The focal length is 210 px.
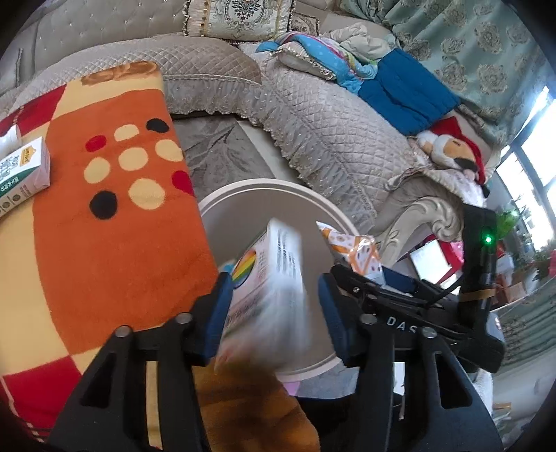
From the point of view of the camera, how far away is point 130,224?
160 mm

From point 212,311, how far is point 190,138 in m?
1.19

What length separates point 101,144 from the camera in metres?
0.19

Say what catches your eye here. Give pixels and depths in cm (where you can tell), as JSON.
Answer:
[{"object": "white paperboard medicine box", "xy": [274, 277]}, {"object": "beige quilted fabric sofa cover", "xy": [330, 139], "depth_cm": 74.0}, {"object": "bin", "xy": [222, 205]}]

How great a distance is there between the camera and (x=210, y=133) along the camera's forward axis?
1.09m

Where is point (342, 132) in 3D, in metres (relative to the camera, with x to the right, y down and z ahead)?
(0.247, -0.352, 0.707)

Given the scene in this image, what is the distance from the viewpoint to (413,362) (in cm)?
6.0

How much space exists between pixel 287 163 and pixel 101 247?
1.01 meters

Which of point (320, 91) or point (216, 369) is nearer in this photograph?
point (216, 369)

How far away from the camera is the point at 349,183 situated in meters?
0.71

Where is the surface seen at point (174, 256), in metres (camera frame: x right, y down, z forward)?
(-0.083, 0.024, 0.163)

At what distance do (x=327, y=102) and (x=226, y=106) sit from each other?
54.6 centimetres

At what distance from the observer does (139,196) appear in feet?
0.57

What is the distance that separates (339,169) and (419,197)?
30.4 cm

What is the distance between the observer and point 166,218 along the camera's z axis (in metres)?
0.18

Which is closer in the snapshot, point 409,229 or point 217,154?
point 409,229

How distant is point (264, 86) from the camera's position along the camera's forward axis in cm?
97.9

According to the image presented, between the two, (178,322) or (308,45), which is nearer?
(178,322)
